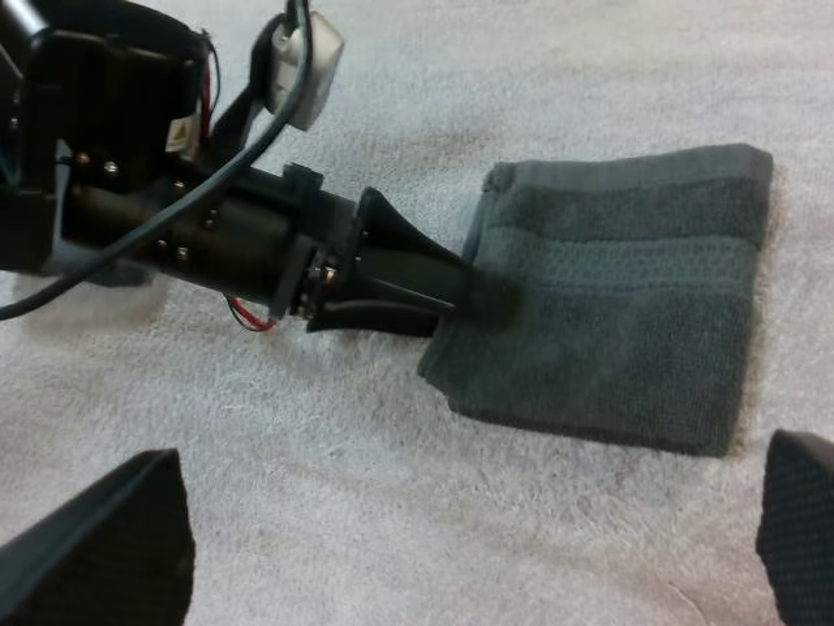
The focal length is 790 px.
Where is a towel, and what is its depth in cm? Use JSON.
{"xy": [626, 313], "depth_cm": 39.6}
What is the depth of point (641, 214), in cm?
41.4
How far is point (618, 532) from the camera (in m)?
0.360
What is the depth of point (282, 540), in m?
0.428
